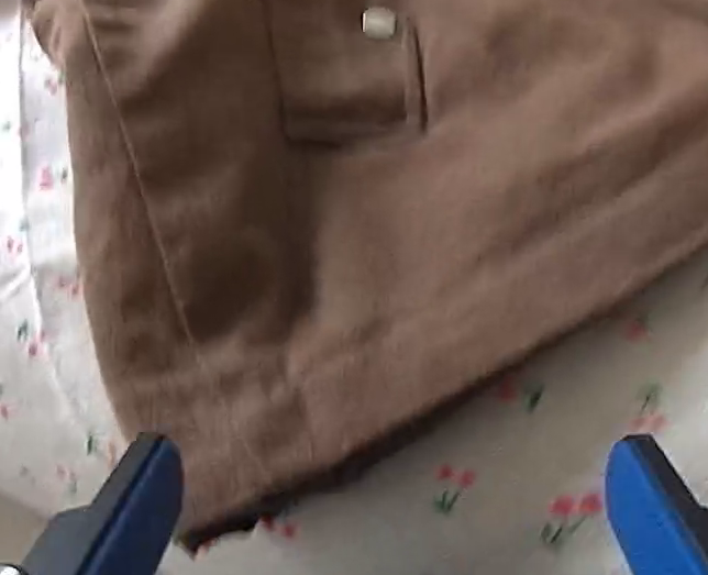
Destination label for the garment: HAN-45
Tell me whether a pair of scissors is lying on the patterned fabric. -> No, there isn't one.
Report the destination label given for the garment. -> The garment's destination label is HAN-45.
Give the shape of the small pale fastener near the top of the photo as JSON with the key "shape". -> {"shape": "rounded"}
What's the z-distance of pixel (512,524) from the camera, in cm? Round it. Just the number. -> 19
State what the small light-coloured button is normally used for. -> It is normally used to fasten parts of a garment together.
